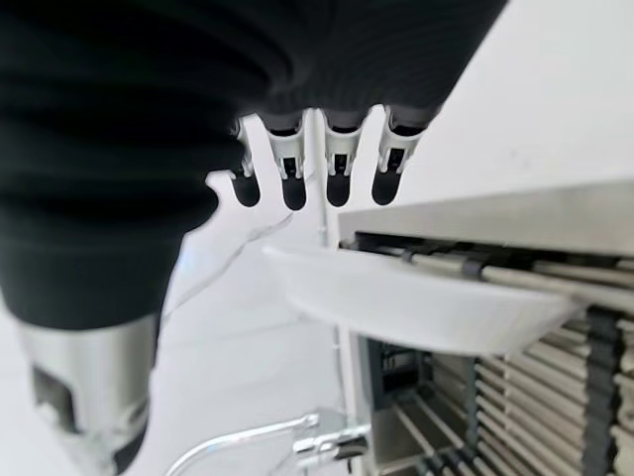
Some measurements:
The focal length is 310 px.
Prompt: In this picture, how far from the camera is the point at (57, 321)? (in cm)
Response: 5.6 cm

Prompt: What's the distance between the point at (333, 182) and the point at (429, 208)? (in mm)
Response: 88 mm

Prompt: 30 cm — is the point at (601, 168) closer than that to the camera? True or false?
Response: true

